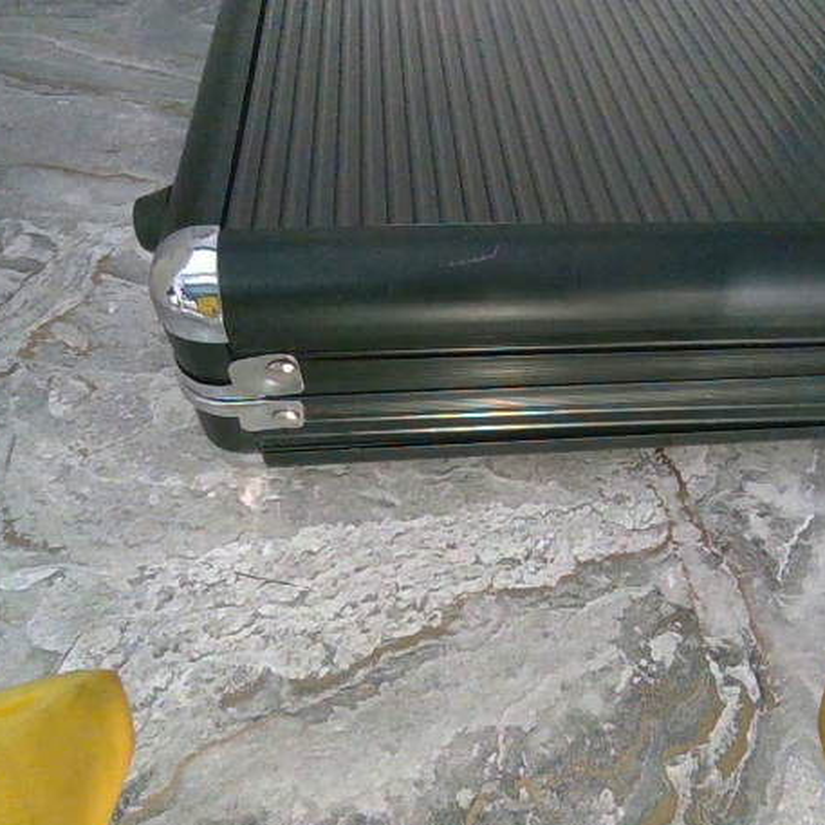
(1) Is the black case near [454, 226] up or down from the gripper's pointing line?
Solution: For pointing at the black case near [454, 226], the required vertical shift in the end effector's frame is up.
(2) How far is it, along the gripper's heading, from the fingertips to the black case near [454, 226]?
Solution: To be level with the black case near [454, 226], the gripper must still advance 69 millimeters.
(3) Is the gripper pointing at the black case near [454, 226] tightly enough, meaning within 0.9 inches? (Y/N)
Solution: N.
